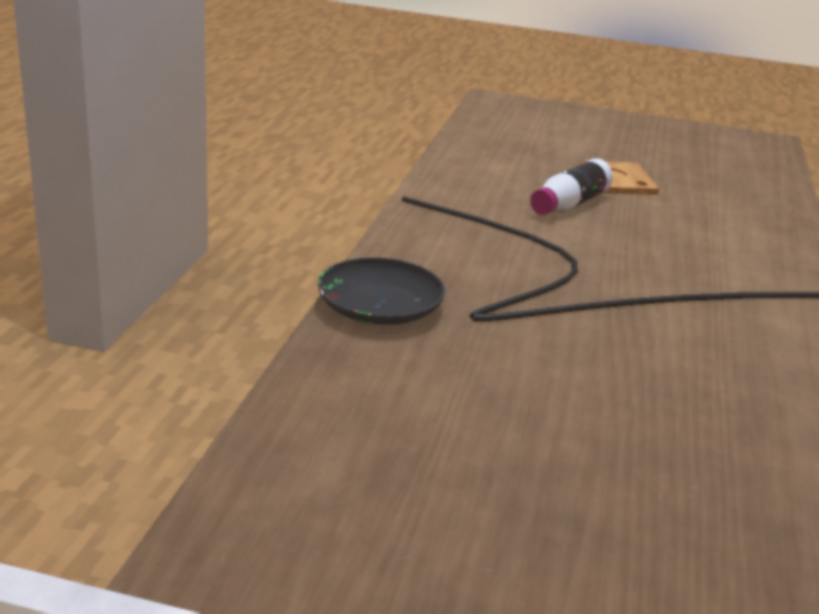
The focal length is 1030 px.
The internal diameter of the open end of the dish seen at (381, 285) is 4 inches.
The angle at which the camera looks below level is 28 deg.
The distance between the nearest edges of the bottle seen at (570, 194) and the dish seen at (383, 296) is 9 inches.
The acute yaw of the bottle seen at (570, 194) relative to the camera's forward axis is 36 deg.
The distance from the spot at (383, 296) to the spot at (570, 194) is 12 inches.
